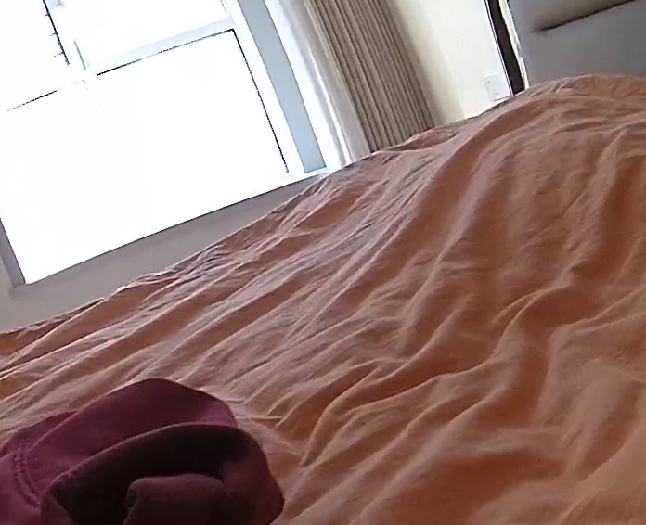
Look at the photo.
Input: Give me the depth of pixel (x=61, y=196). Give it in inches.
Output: 121.3 inches
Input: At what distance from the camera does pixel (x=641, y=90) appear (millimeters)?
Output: 750 millimeters
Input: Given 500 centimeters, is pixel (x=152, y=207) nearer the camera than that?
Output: yes
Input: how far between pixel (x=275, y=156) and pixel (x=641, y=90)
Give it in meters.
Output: 2.721 meters
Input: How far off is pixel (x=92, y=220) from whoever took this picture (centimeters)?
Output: 306.3 centimeters
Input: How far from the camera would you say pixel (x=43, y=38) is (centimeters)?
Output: 318.4 centimeters
